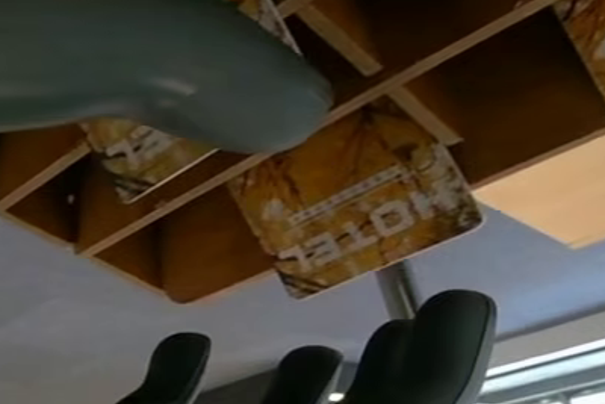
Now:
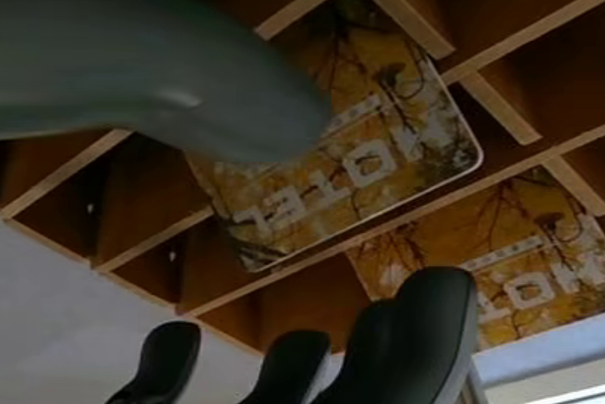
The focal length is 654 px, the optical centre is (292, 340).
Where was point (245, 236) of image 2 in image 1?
[119, 169]
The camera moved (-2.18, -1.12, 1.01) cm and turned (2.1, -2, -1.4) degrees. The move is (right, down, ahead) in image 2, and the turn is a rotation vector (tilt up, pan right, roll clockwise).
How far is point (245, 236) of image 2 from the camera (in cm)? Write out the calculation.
Same point in image 1: (119, 169)
Lens distortion: small
With the camera's turn undone = (119, 169) rotated by (-2.1, 2, 1.4) degrees = (148, 192)
Shift in x = 148 - 245 = -97 px
Pixels from centre = 148 - 292 = -144 px
Depth = (focal length · move right - pixels from centre · move ahead) / shift = (654 · (-2.18) - (-144) · 1.01) / (-97) = (-1425.72 - (-145.44)) / (-97) = -1280.28 / (-97) = 13.2 cm
